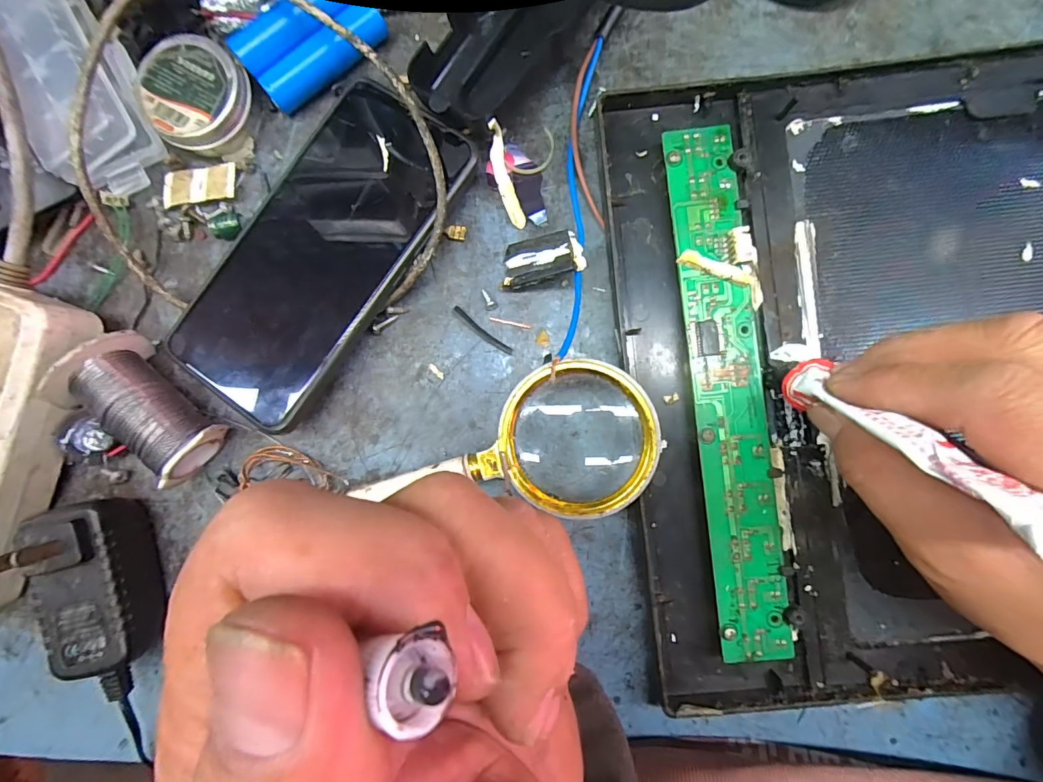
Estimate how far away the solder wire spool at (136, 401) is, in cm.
21.2
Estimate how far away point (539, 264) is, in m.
0.213
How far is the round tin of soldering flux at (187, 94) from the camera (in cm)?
22.6
